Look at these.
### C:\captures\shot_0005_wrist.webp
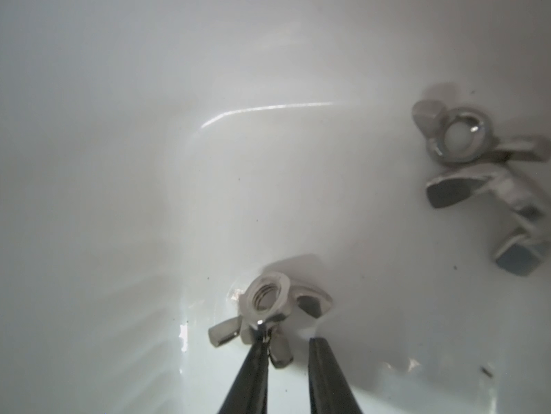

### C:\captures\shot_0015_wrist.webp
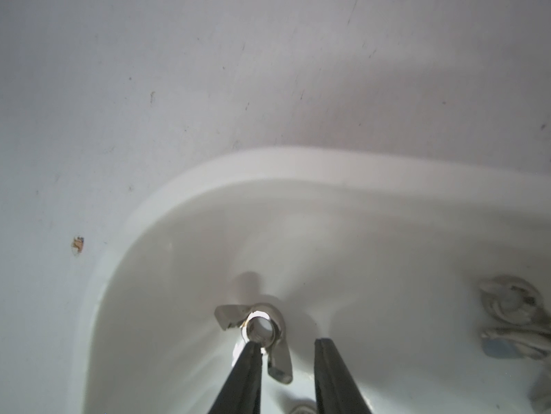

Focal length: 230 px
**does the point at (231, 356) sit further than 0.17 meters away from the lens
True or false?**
false

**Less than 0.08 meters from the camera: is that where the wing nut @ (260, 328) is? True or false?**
false

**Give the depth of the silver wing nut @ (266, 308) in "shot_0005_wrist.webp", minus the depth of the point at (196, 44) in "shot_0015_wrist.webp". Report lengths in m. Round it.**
-0.02 meters

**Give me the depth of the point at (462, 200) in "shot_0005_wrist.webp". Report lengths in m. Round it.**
about 0.08 meters

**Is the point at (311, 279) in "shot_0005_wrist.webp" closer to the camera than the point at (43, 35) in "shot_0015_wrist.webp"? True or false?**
true

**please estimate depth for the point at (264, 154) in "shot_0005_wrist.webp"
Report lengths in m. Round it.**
about 0.08 meters

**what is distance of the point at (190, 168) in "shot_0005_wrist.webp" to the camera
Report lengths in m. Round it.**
about 0.09 meters

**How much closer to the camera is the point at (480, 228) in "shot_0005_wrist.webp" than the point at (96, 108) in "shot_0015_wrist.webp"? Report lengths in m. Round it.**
0.05 meters

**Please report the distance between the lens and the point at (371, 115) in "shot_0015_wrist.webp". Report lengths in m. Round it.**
about 0.10 meters

